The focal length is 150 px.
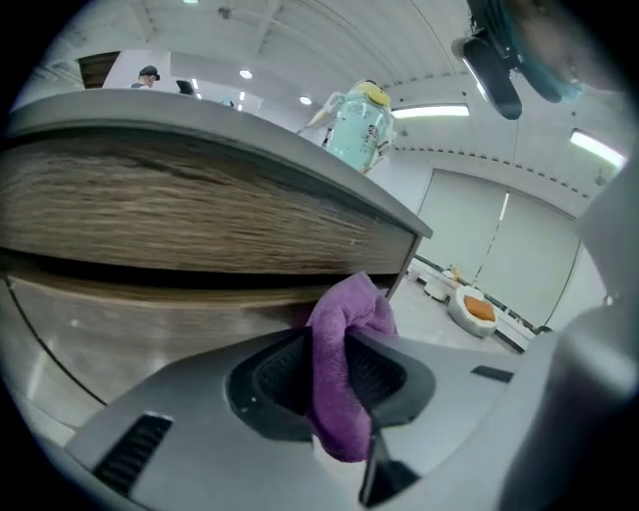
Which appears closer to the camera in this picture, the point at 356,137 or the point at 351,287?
the point at 351,287

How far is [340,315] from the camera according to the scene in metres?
0.092

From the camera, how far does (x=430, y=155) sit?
274.2cm

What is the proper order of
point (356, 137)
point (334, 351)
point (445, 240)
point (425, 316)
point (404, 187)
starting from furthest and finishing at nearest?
point (404, 187) → point (445, 240) → point (425, 316) → point (356, 137) → point (334, 351)

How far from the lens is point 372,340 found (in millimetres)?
76

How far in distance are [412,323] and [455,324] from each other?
1019 millimetres

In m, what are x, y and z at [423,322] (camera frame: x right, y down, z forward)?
(1.157, 0.775, 1.454)

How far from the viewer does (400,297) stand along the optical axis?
75.49 inches

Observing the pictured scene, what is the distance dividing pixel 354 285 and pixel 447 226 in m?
3.845

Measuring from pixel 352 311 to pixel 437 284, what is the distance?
11.041 ft

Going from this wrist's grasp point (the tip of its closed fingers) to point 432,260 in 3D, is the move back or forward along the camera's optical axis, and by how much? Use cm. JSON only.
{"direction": "forward", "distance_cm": 287.7}

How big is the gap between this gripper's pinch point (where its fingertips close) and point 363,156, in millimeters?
182

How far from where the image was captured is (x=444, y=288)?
243.0 centimetres

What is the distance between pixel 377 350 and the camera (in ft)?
0.212

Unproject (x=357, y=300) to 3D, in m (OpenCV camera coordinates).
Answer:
(0.024, 0.032, 0.100)

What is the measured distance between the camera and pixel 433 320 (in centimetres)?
157.2

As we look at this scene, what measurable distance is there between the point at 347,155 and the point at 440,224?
381.1 cm

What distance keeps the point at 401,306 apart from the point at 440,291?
147.1 centimetres

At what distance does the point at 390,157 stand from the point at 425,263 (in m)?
2.977

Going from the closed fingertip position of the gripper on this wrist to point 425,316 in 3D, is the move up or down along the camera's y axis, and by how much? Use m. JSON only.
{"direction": "down", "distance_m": 0.726}

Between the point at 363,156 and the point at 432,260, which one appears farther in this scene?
the point at 432,260

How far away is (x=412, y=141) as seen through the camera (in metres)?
2.669

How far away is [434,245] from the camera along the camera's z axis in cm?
296.3

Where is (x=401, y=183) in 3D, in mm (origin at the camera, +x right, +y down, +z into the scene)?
(2023, -1842, 3387)

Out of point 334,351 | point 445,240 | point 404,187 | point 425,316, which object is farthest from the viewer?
point 404,187

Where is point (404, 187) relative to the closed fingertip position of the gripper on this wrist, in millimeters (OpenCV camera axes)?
(2062, -1768, 3232)

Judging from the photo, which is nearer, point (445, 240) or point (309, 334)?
point (309, 334)
